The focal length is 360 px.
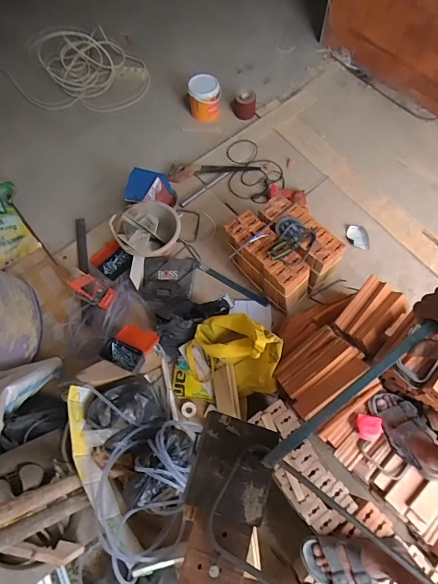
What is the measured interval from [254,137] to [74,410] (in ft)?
4.840

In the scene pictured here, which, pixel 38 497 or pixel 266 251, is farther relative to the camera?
pixel 266 251

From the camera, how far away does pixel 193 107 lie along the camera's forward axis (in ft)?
6.016

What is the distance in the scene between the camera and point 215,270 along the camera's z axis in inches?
60.19

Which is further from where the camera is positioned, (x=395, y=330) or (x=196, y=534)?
(x=395, y=330)

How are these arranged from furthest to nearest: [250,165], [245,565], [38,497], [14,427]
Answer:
[250,165] → [14,427] → [38,497] → [245,565]

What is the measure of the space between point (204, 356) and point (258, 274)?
0.362 meters

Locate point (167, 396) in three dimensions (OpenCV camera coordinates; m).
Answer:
(-0.189, 0.382, 1.312)

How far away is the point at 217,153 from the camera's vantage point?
174.1 centimetres

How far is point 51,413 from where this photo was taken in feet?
3.969

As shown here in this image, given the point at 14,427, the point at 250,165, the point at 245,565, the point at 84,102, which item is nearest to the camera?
the point at 245,565

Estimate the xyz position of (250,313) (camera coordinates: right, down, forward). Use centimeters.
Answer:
(12.7, 8.9, 147.1)

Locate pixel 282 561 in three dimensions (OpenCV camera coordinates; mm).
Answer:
(194, 817, 1089)

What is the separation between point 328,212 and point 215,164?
1.909 feet

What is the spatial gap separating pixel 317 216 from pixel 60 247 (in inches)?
44.48

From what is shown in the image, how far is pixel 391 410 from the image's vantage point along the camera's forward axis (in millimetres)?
1047

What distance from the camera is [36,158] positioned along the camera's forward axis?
188.5cm

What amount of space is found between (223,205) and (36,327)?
0.928 m

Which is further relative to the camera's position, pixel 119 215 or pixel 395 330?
pixel 119 215

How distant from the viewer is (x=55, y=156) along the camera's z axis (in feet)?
6.270

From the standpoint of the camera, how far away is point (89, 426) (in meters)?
1.103

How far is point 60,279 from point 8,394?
1.776 ft

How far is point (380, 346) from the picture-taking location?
107.7 centimetres
